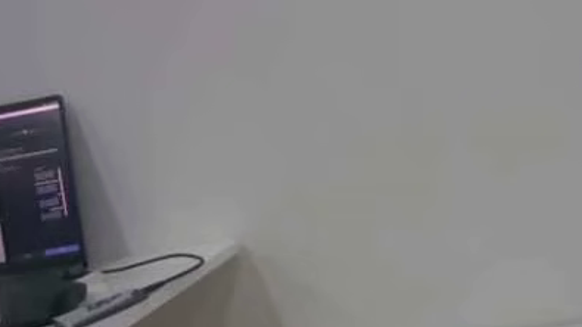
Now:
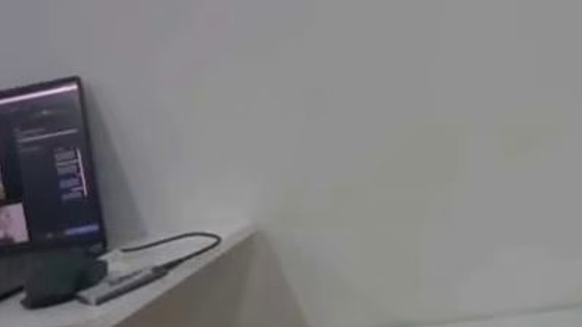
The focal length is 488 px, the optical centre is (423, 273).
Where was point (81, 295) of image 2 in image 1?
[58, 320]
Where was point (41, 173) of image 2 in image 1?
[20, 192]
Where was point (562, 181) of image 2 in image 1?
[547, 201]
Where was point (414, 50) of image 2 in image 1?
[399, 71]
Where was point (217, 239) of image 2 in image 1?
[200, 260]
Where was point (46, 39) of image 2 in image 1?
[27, 57]
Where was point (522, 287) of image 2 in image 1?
[508, 306]
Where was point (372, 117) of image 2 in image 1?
[357, 136]
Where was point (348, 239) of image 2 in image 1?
[334, 258]
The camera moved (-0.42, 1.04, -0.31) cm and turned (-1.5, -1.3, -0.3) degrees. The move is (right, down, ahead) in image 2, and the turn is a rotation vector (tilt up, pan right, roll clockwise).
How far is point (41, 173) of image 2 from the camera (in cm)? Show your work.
Match in image 1: (20, 192)
Lens distortion: small
Without the rotation = (20, 192) rotated by (1.5, 1.3, 0.3) degrees = (37, 178)
Shift in y = 178 - 173 = 5 px, too small to triangulate
Depth ≈ 74.2 cm
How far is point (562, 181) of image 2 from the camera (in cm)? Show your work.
Match in image 1: (547, 201)
Lens distortion: small
Without the rotation = (547, 201) rotated by (1.5, 1.3, 0.3) degrees = (560, 188)
Shift in y = 188 - 181 = 7 px, too small to triangulate
Depth ≈ 69.4 cm
